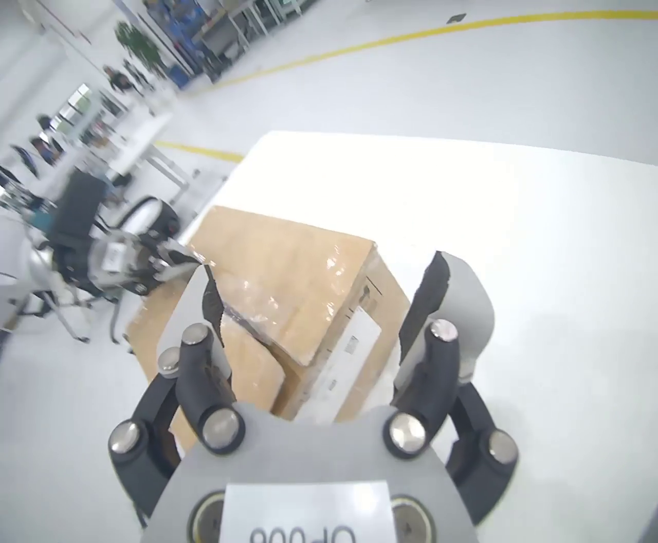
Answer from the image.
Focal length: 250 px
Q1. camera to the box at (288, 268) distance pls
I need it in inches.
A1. The box at (288, 268) sits about 9.7 in away.

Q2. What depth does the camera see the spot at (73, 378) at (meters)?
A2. About 1.879 m.

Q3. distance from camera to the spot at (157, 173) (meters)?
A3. Its depth is about 3.140 m.

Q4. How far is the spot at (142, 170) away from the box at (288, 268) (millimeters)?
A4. roughly 4382 mm

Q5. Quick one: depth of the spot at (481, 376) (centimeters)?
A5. About 25.7 cm from the camera.

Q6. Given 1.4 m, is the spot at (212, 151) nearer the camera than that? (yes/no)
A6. no

